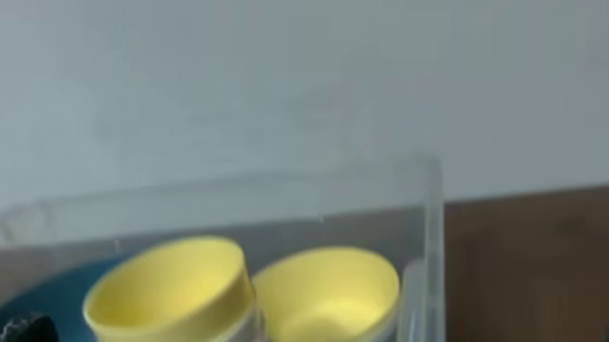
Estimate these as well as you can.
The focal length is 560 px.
| straight-line distance the surface at (236, 146) to the surface at (425, 315) | 45.5 centimetres |
| straight-line distance the surface at (412, 86) to the surface at (534, 117) | 12.9 centimetres |
| straight-line distance the surface at (124, 162) to the surface at (57, 4) | 20.0 centimetres |
| depth of the surface at (334, 279) | 43.1 centimetres |
| depth at the surface at (412, 86) | 58.3 centimetres |
